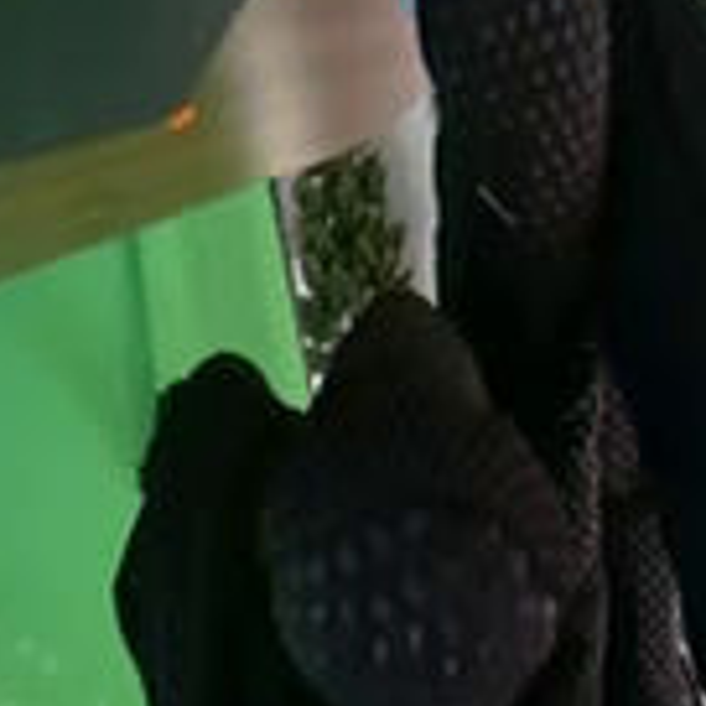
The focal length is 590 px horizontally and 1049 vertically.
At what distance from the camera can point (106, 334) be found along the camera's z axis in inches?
46.33

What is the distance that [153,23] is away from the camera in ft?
0.766

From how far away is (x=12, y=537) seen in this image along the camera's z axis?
3.422 feet

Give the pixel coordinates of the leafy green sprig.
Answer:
[345, 246]

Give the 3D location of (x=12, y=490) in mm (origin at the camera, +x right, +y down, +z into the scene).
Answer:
(-557, 131, 1049)

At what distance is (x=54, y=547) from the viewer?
1081mm

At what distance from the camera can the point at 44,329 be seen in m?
1.104

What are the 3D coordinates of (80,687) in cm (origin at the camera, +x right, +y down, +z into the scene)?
(-47.6, 33.5, 108.9)

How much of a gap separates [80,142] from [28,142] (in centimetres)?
2.5

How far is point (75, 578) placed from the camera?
109.8 cm

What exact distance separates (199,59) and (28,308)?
951 mm

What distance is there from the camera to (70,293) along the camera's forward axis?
1.141m

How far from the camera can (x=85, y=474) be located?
1124 mm
